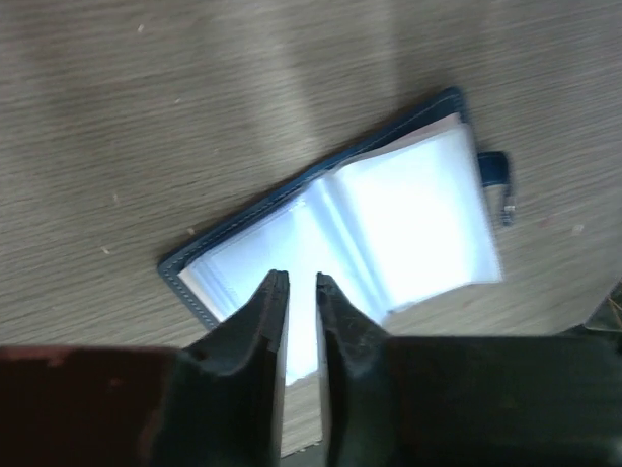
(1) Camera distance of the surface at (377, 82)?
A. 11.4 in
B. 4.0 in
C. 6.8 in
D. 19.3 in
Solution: C
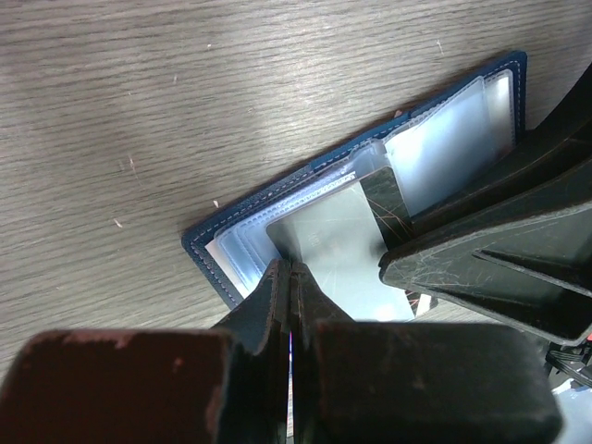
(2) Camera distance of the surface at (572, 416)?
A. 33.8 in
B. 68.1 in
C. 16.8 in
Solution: C
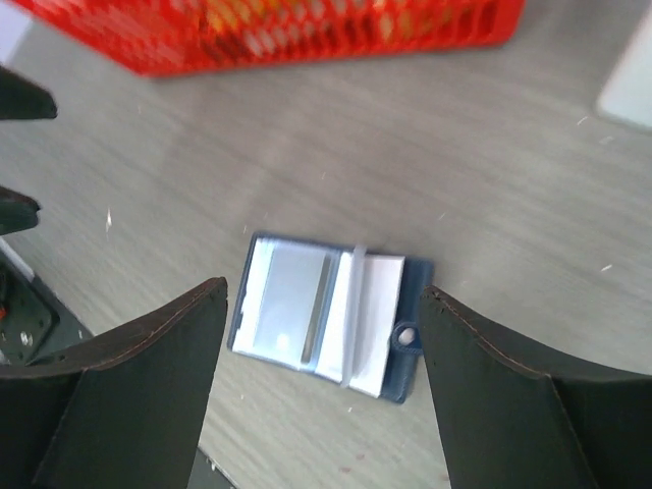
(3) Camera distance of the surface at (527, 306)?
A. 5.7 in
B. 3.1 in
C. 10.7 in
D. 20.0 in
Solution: C
